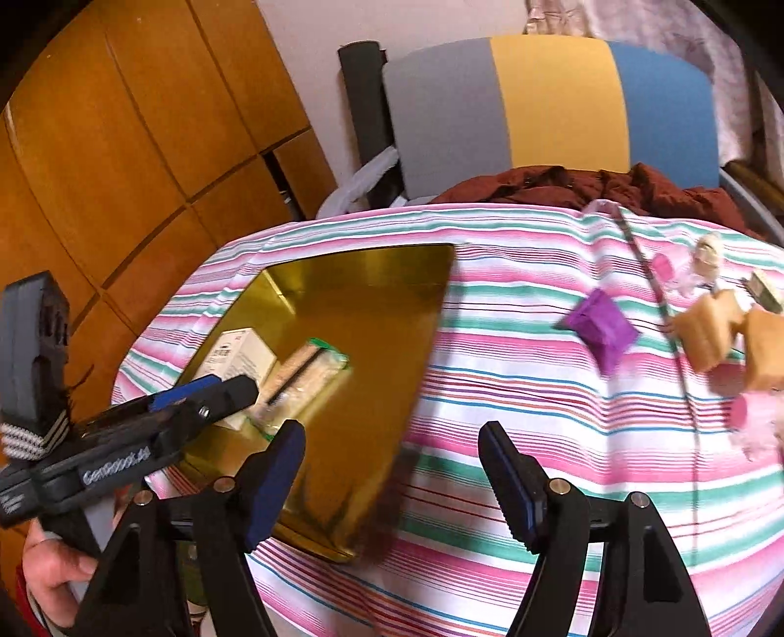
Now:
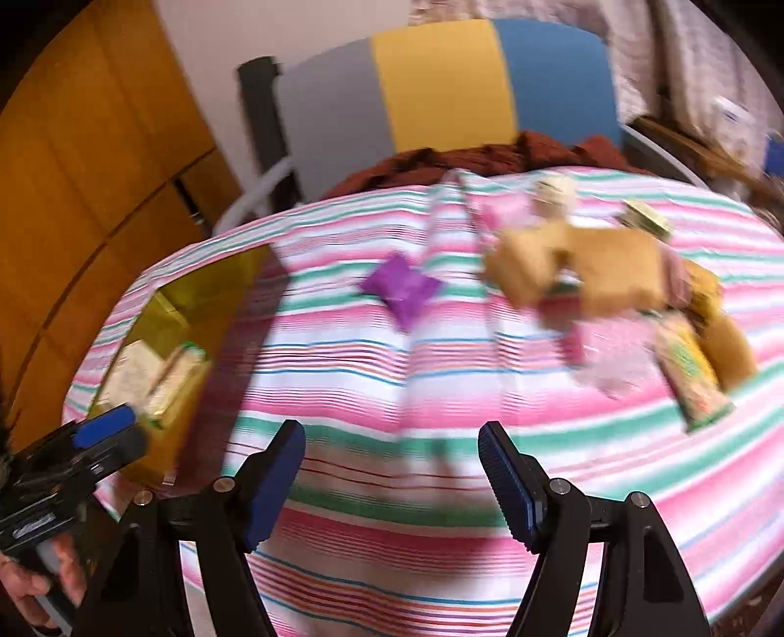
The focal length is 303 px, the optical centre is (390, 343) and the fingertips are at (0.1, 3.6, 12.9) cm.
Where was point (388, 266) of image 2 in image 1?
[598, 304]
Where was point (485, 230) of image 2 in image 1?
[660, 280]
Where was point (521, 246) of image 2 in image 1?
[714, 312]
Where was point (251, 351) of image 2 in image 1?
[434, 372]
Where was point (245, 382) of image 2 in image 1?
[430, 410]
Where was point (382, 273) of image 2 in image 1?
[595, 311]
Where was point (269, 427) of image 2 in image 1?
[473, 473]
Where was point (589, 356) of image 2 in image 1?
[745, 423]
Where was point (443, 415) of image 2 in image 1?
[651, 470]
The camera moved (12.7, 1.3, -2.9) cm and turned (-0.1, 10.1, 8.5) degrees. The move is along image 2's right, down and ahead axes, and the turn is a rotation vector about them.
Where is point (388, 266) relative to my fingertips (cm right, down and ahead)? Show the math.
Same point in image 1: (598, 304)
Lens distortion: too large to triangulate
Depth: about 26.1 cm
Right of the camera: about -0.1 cm
Down from the camera: about -6.8 cm
Offset = (right, down, depth) - fingertips = (-0.1, -6.8, 26.1) - (0.1, 3.6, 12.9) = (-0.2, -10.4, 13.2) cm
Would the fingertips close on that exact spot? no
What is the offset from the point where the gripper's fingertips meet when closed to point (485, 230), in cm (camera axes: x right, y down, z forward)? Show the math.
Same point in image 1: (660, 280)
Lens distortion: too large to triangulate
Depth: about 28.8 cm
Right of the camera: about 10.0 cm
Down from the camera: about -11.8 cm
Offset = (right, down, depth) - fingertips = (10.0, -11.8, 28.8) - (0.1, 3.6, 12.9) = (9.9, -15.4, 15.9) cm
Would the fingertips close on that exact spot? no
